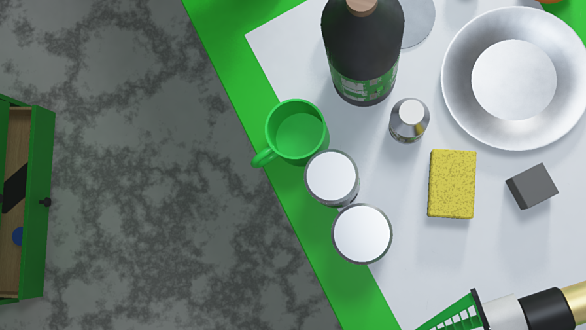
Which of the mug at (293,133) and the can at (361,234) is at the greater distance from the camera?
the mug
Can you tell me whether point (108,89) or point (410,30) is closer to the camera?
point (410,30)
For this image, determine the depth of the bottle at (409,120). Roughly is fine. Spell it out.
eighty-three centimetres
